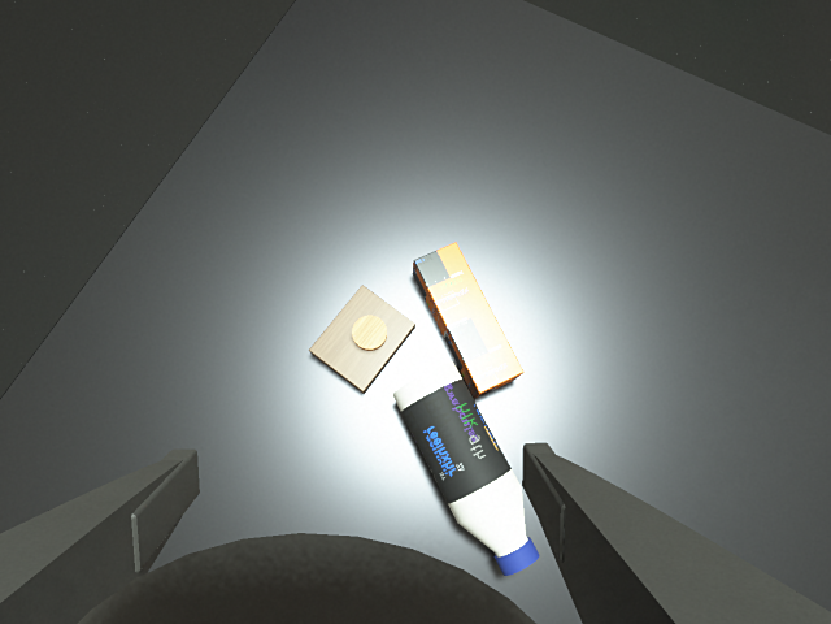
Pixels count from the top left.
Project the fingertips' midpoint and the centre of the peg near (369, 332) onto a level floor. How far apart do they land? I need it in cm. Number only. 11.1
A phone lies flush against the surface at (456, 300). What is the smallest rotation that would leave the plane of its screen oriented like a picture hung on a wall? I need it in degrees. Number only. 90
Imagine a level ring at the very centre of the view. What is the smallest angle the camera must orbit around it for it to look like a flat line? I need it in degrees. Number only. 74
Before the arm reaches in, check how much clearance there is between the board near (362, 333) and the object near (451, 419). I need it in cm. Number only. 2.2
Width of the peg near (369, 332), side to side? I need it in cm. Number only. 2.8
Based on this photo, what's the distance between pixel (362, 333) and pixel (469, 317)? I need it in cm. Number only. 8.7
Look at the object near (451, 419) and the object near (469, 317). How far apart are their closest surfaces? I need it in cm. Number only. 0.6
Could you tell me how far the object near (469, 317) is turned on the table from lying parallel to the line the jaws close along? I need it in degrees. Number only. 66
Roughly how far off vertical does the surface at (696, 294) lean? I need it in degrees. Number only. 90
